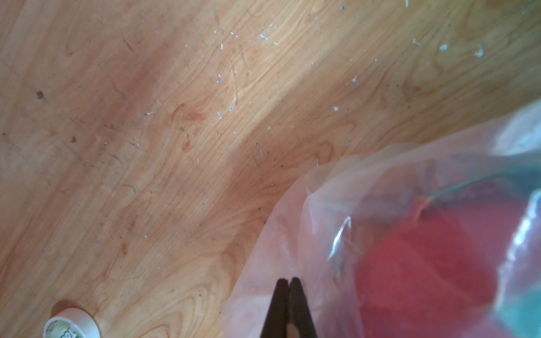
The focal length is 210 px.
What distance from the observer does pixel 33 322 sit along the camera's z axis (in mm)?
209

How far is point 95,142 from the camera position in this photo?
0.167 m

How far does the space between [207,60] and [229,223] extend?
0.102 metres

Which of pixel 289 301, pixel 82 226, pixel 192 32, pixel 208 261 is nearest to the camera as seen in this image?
pixel 289 301

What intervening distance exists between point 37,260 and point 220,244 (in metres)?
0.168

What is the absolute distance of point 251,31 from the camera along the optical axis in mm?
131

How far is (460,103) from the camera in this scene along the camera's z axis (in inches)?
4.33

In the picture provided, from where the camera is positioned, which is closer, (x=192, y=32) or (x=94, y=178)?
(x=192, y=32)

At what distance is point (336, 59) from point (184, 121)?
0.104 meters

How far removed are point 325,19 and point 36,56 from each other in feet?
0.676

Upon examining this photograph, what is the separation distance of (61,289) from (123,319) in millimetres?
61

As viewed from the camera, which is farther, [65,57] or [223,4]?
[65,57]

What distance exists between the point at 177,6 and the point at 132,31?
3.5cm

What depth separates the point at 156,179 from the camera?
0.524 feet

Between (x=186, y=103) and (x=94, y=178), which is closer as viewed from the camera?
(x=186, y=103)

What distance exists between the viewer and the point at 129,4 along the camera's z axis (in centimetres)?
14.6

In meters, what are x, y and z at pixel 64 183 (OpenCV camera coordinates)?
(-0.158, 0.010, 0.178)

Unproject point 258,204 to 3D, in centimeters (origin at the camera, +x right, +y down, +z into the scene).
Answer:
(-0.7, 2.2, 14.5)

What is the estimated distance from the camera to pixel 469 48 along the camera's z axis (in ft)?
0.347

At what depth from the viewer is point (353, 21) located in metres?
0.117

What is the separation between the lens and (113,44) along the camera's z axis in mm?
153

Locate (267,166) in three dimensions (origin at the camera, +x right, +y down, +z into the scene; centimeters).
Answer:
(-0.1, -0.1, 14.0)

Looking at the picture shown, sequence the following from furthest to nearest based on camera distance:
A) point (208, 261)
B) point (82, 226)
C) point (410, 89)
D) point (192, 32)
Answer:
1. point (82, 226)
2. point (208, 261)
3. point (192, 32)
4. point (410, 89)
